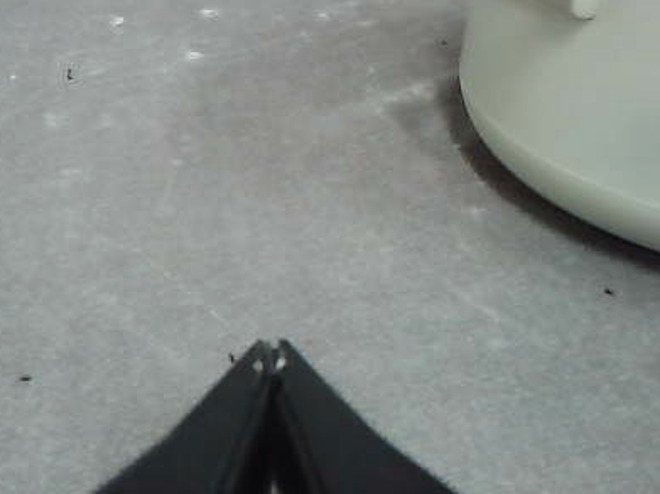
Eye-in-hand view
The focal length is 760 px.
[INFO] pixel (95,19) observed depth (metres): 0.52
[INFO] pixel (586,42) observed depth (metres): 0.28
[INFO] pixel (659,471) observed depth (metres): 0.25
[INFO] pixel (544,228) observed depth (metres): 0.34
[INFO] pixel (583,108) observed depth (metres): 0.29
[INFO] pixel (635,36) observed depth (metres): 0.27
